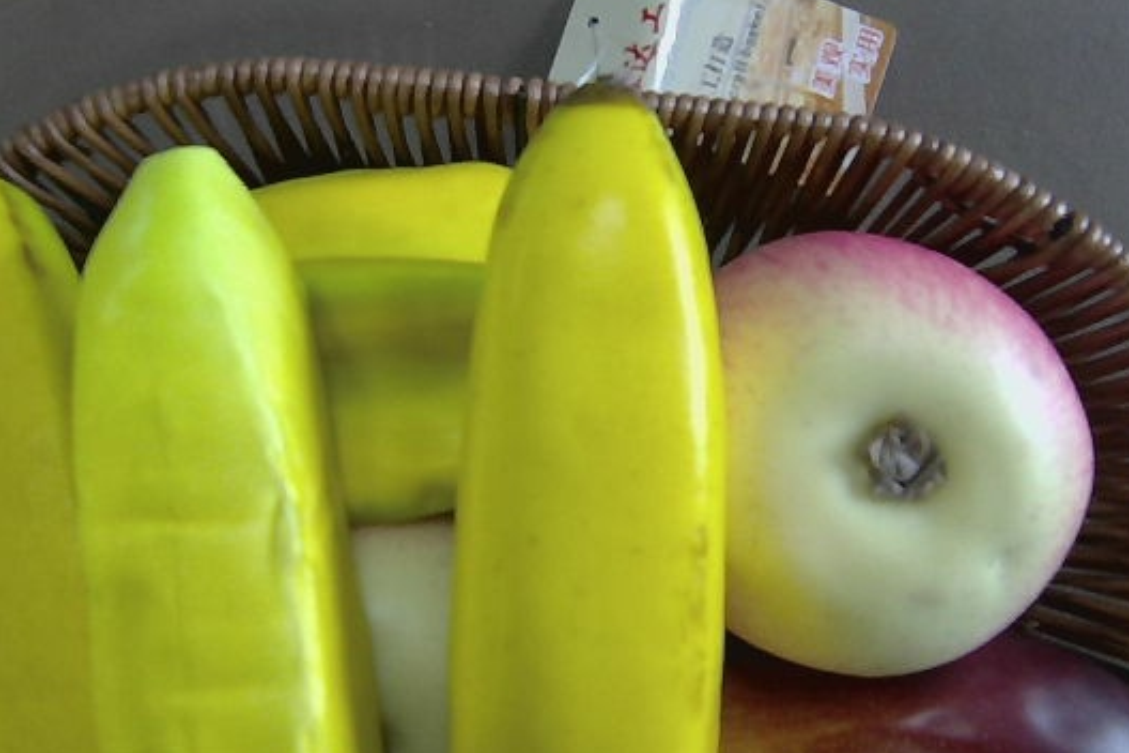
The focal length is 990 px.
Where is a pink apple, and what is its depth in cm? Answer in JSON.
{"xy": [911, 448], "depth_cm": 15.6}
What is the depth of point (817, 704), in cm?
18.9
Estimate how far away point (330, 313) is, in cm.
16.9
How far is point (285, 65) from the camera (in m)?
0.19
